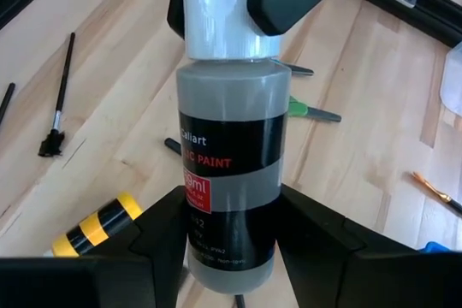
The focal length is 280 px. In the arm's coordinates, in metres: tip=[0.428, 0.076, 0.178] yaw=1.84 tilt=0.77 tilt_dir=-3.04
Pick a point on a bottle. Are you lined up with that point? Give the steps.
Bottle: pixel (233, 84)
Spot straight below the gripper: (236, 199)
Gap right in the picture ≈ -0.012 m
Gap up in the picture ≈ 0.017 m
Picture right, in the arm's axes = (cos(yaw), sin(yaw)) = (cos(1.84), sin(1.84)) = (-0.266, 0.964)
Picture up, in the arm's axes = (-sin(yaw), cos(yaw)) = (-0.964, -0.266)
Move = gap right × picture right + gap up × picture up = -0.012 × (-0.266, 0.964) + 0.017 × (-0.964, -0.266) = (-0.013, -0.016) m
Target = tip + move = (0.428, 0.076) + (-0.013, -0.016) = (0.415, 0.060) m
Distance to move = √((-0.013)² + (-0.016)²) = 0.021 m
Lined up (within 0.02 m)? 0.021 ≥ 0.02, so no
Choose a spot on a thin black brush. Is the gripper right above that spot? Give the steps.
Thin black brush: pixel (50, 149)
Spot straight below the gripper: (236, 199)
Gap right in the picture ≈ -0.143 m
Gap up in the picture ≈ 0.081 m
Picture right, in the arm's axes = (cos(yaw), sin(yaw)) = (cos(1.84), sin(1.84)) = (-0.266, 0.964)
Picture up, in the arm's axes = (-sin(yaw), cos(yaw)) = (-0.964, -0.266)
Move = gap right × picture right + gap up × picture up = -0.143 × (-0.266, 0.964) + 0.081 × (-0.964, -0.266) = (-0.040, -0.159) m
Target = tip + move = (0.428, 0.076) + (-0.040, -0.159) = (0.388, -0.083) m
Distance to move = √((-0.040)² + (-0.159)²) = 0.164 m
Lined up (within 0.02 m)? 0.164 ≥ 0.02, so no
